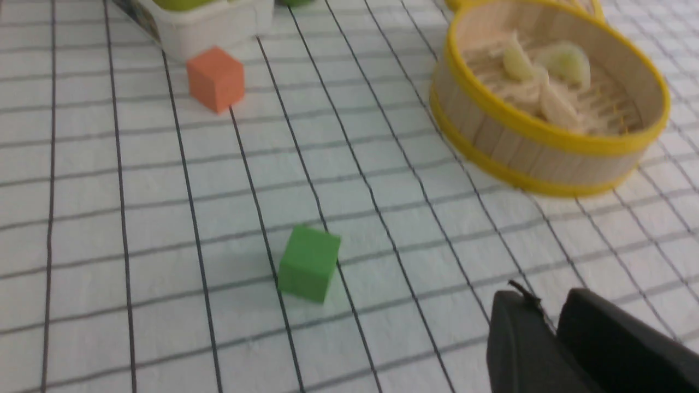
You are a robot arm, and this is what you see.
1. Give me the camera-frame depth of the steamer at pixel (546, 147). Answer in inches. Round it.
about 17 inches
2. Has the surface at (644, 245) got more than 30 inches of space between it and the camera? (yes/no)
no
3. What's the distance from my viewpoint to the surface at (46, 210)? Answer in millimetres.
about 366 millimetres
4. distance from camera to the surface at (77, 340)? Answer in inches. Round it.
about 12 inches
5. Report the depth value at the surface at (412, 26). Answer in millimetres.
about 618 millimetres
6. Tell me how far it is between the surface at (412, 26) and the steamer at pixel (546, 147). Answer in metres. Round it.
about 0.27 metres
